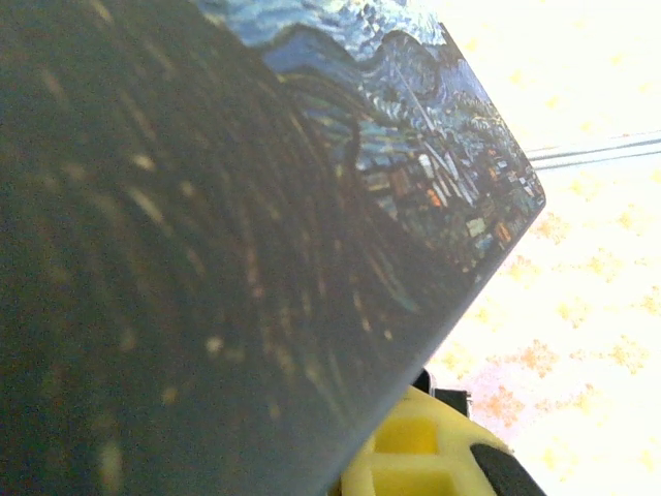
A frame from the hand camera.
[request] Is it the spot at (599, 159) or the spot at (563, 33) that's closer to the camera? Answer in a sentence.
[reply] In the comparison between the spot at (599, 159) and the spot at (563, 33), the closer to the camera is the spot at (563, 33).
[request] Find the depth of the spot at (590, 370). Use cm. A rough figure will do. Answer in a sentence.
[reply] The camera is separated from the spot at (590, 370) by 61 cm.
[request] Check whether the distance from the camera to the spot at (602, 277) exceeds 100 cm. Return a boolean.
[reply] false
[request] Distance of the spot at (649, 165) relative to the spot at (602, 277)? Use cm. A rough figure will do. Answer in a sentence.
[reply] The distance of the spot at (602, 277) from the spot at (649, 165) is about 22 cm.
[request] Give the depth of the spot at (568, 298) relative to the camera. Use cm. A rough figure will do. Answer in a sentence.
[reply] The distance between the lens and the spot at (568, 298) is 65 cm.
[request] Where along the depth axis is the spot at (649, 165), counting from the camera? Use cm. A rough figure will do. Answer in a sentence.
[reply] Looking through the camera, the spot at (649, 165) is about 68 cm away.
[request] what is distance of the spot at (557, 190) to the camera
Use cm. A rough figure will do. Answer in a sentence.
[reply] The distance between the lens and the spot at (557, 190) is 71 cm.
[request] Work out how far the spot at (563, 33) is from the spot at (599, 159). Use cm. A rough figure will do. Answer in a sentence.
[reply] In the real scene, the spot at (563, 33) and the spot at (599, 159) are separated by 29 cm, point to point.
